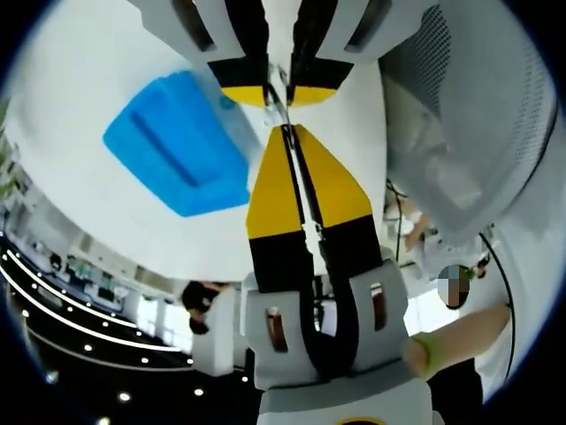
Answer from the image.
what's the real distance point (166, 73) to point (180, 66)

1.9 cm

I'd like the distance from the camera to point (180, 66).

13.5 cm

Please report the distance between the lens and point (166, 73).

13.8 cm

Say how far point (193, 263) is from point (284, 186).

70.3 cm

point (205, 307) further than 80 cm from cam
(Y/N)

Y

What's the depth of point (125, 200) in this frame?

31.7 cm

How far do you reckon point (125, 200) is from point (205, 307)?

178.9 cm

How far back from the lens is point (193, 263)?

63.7 cm

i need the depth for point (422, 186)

20.1 cm

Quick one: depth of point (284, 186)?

7.5 cm

